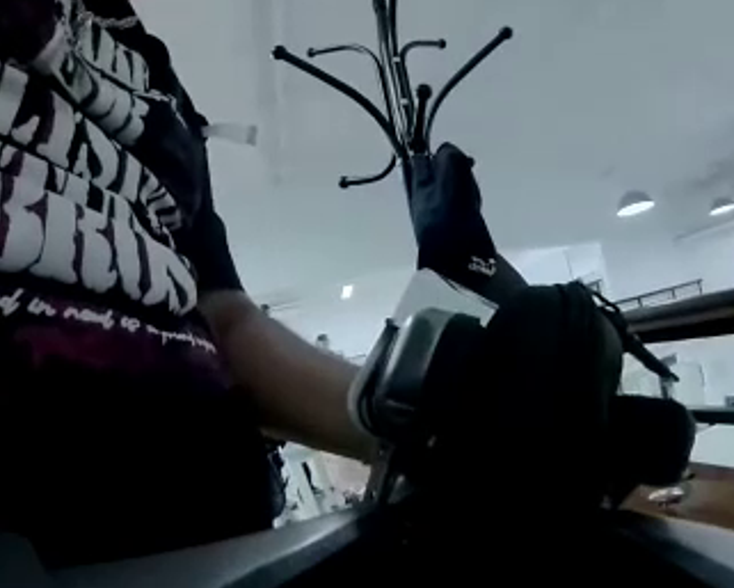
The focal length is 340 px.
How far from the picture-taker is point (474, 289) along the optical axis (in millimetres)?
415

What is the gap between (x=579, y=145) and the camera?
383.4cm

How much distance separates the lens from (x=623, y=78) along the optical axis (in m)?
2.791

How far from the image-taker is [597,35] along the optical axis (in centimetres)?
241.5

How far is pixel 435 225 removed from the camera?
15.95 inches

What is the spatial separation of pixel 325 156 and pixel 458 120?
1472 millimetres

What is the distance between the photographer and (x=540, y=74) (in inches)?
117.36

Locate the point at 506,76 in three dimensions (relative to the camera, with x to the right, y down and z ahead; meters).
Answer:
(1.222, -2.234, 3.061)

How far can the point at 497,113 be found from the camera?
351.3cm

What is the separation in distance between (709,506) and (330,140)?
3701mm

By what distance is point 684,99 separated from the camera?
276.0cm

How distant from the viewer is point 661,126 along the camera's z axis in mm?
3256

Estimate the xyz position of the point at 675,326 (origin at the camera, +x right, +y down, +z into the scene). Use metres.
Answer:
(0.539, 0.042, 0.450)

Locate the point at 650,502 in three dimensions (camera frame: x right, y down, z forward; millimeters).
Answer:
(395, 307, 331)
